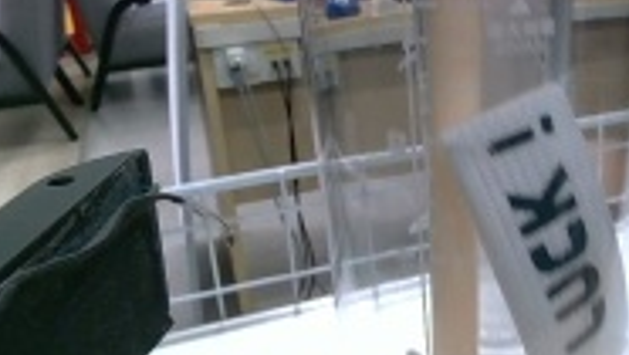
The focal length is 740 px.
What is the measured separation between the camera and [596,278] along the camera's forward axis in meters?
0.137

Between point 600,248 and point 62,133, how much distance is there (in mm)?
3418

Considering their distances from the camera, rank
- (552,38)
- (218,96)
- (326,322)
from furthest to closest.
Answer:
1. (218,96)
2. (326,322)
3. (552,38)

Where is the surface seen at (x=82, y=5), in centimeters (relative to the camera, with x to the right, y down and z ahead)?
(-110.5, -84.5, 382.5)

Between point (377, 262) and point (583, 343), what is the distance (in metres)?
0.045

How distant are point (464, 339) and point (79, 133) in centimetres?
333.1

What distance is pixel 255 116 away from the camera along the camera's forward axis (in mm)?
1620

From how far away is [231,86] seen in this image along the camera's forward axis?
5.152ft

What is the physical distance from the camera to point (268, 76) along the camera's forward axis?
61.64 inches

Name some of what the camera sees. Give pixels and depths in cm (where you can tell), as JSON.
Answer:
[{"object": "white slip", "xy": [542, 251], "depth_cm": 13.2}, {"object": "tall clear cylindrical container", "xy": [485, 180]}]

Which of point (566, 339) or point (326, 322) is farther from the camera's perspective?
point (326, 322)

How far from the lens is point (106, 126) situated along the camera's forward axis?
3372 millimetres

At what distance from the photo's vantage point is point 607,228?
0.135m

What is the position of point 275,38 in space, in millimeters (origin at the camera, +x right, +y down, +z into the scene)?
(-73, -284, 1537)

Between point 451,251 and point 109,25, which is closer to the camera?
point 451,251

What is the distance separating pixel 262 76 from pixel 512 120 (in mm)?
1461

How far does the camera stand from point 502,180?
0.415 feet

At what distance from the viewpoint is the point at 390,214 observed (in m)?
0.140
